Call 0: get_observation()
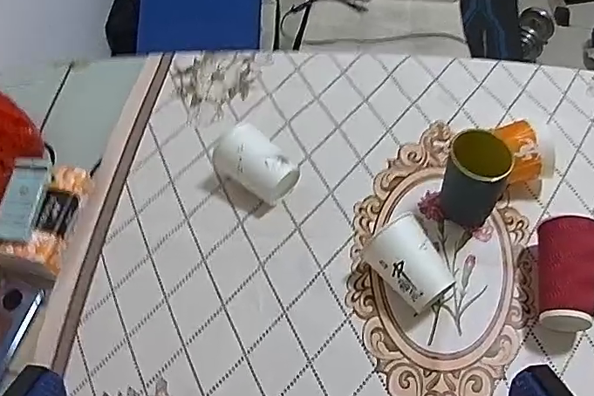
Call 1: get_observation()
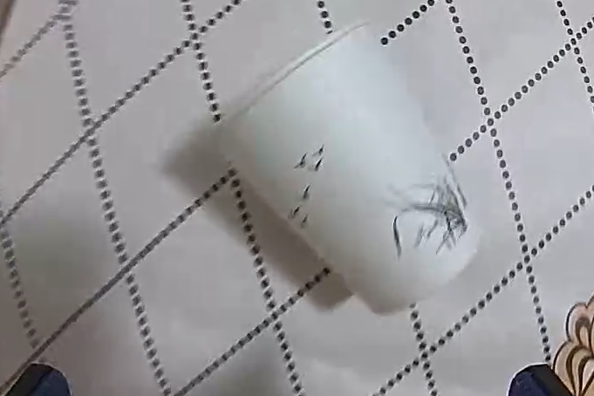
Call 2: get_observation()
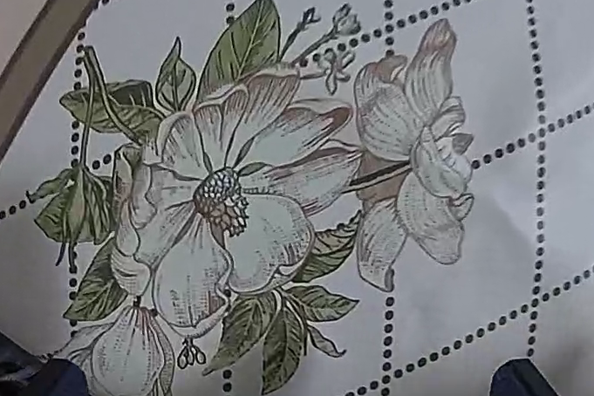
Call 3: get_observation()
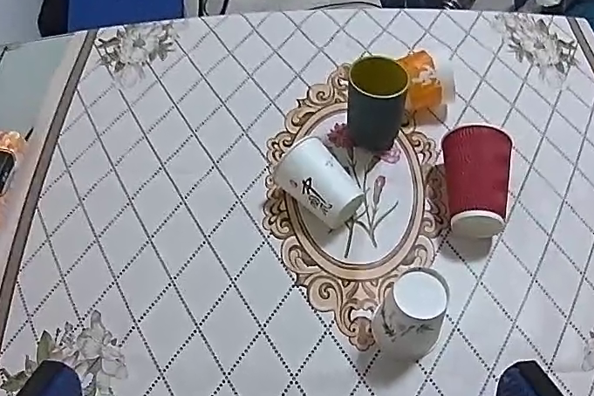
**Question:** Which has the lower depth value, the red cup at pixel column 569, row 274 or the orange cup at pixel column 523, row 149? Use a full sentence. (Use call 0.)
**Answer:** Between the orange cup at pixel column 523, row 149 and the red cup at pixel column 569, row 274, the nearer to the camera turns out to be the red cup.

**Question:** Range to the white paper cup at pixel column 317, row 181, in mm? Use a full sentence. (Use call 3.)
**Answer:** The depth of the white paper cup at pixel column 317, row 181 is 572 millimeters.

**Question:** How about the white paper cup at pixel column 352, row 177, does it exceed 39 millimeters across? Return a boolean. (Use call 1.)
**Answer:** True

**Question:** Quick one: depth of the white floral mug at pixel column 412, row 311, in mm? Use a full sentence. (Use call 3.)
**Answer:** Seen from the camera, the white floral mug at pixel column 412, row 311 lies at a depth of 456 millimeters.

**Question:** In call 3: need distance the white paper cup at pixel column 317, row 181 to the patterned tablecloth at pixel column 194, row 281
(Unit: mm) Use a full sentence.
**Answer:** The distance of the white paper cup at pixel column 317, row 181 from the patterned tablecloth at pixel column 194, row 281 is about 172 millimeters.

